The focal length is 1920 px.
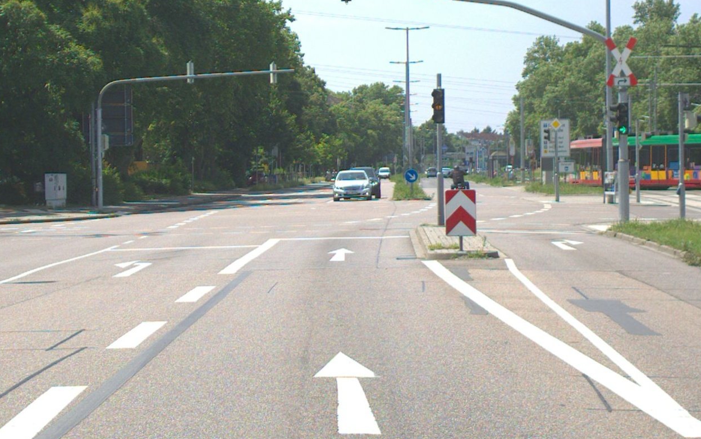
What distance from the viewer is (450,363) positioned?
15.3 m

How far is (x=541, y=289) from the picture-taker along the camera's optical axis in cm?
2503

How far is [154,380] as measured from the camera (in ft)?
46.6

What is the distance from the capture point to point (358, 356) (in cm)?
1584

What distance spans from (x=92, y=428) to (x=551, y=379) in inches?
163

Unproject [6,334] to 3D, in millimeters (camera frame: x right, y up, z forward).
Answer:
(-3358, -1109, 18686)

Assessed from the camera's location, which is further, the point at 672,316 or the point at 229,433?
the point at 672,316

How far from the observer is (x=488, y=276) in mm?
27306

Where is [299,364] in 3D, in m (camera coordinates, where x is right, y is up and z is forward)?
(-0.40, -1.13, 15.12)

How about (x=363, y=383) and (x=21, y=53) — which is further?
(x=21, y=53)

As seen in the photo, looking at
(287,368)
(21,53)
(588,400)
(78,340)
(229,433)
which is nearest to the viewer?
(229,433)

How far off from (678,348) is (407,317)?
12.3ft

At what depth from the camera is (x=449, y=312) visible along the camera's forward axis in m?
20.8

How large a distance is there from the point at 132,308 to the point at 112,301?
1450mm

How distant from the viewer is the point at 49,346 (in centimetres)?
1721

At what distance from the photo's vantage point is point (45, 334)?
61.2 feet

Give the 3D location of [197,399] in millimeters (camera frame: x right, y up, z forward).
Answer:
(-1030, -1206, 12994)

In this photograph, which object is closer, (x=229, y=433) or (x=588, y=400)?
(x=229, y=433)

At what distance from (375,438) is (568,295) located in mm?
13088

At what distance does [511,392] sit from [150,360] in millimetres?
3528

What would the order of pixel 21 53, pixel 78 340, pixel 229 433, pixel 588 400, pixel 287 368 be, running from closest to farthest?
pixel 229 433 < pixel 588 400 < pixel 287 368 < pixel 78 340 < pixel 21 53

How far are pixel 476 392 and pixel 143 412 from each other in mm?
2489

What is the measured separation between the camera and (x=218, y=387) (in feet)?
44.9
